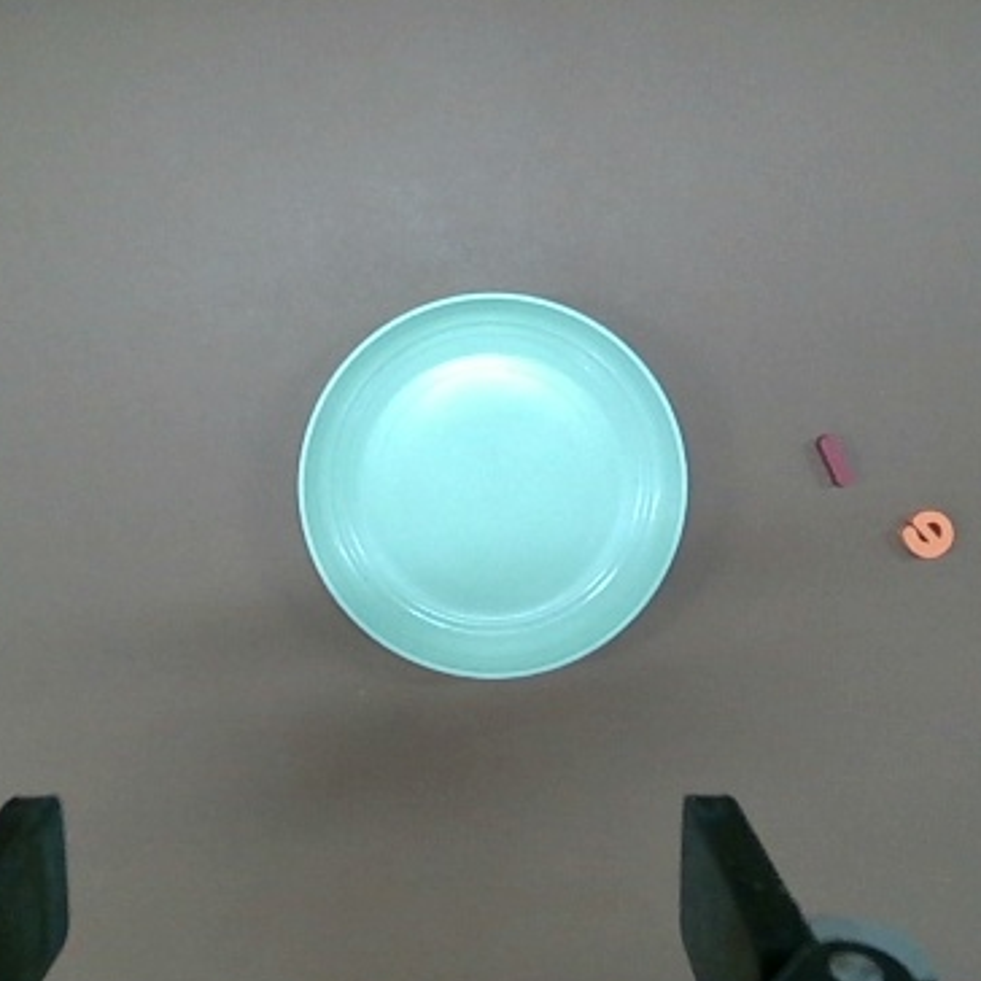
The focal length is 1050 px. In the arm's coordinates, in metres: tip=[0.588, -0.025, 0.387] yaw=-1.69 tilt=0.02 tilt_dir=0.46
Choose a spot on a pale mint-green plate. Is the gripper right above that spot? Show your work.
Pale mint-green plate: at (491, 481)
Spot straight below the gripper: (431, 489)
Error right in the picture ~ 0.032 m
Error up in the picture ~ 0.004 m
Picture right, in the arm's axes = (cos(yaw), sin(yaw)) = (cos(-1.69), sin(-1.69)) = (-0.119, -0.993)
Picture up, in the arm's axes = (-sin(yaw), cos(yaw)) = (0.993, -0.119)
Move = error right * picture right + error up * picture up = 0.032 * (-0.119, -0.993) + 0.004 * (0.993, -0.119) = (0.000, -0.032) m
Goal = tip + move = (0.588, -0.025) + (0.000, -0.032) = (0.588, -0.057) m
Distance to move = sqrt(0.000**2 + (-0.032)**2) = 0.032 m
Lined up (within 0.02 m)? 0.032 >= 0.02, so no
